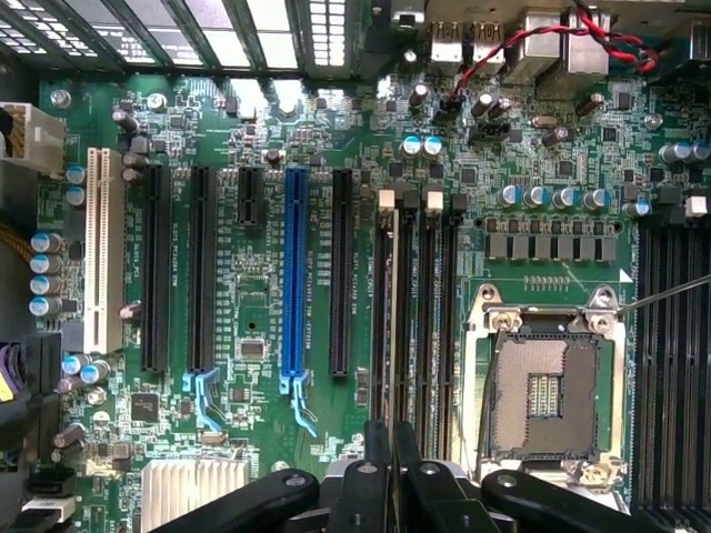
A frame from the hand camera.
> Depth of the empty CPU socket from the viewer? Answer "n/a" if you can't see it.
around 20.3 centimetres
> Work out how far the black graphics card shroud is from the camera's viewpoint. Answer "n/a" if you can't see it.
n/a
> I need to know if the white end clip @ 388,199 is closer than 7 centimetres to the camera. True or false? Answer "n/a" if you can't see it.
false
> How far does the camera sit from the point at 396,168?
around 19.9 centimetres
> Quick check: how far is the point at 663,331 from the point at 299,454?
around 18.0 centimetres
